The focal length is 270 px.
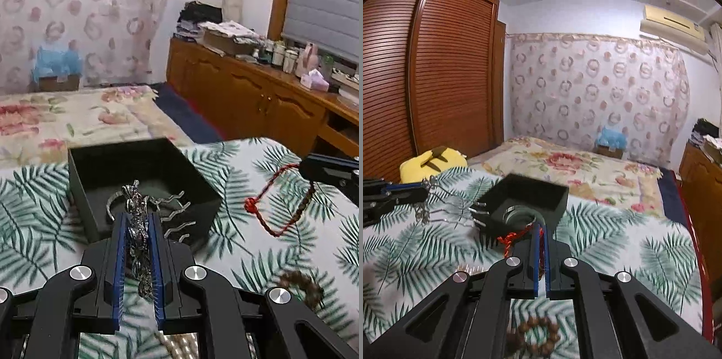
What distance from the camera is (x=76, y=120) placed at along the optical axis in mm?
1074

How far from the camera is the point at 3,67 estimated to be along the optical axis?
5.076ft

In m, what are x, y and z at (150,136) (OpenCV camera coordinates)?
(-0.114, -0.170, 1.059)

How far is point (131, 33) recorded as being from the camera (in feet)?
6.268

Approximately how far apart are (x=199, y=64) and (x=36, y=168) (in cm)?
184.9

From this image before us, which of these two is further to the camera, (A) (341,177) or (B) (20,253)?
(B) (20,253)

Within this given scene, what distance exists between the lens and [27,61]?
1638 mm

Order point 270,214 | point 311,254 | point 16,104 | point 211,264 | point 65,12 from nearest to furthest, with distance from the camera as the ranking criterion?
point 211,264
point 311,254
point 270,214
point 16,104
point 65,12

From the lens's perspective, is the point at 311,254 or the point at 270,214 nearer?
the point at 311,254

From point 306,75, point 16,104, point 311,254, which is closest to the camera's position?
point 311,254

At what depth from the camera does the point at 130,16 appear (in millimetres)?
1824

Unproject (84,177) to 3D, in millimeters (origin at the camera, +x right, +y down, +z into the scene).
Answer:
(-111, -2, 305)

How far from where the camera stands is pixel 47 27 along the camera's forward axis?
1.580 m

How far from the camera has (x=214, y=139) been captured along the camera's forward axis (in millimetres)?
1124

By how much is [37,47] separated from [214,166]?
6.149ft

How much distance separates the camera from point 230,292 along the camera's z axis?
7.6 cm

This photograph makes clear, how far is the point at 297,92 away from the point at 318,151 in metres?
0.327

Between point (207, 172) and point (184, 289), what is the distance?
32.5 cm

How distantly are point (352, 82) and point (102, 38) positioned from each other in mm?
1810

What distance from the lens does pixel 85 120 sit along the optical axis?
3.586 feet

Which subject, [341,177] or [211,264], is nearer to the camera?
[341,177]

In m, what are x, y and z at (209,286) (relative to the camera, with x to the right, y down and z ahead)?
(0.010, 0.033, 0.078)

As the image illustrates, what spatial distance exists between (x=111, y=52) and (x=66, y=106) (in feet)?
3.396
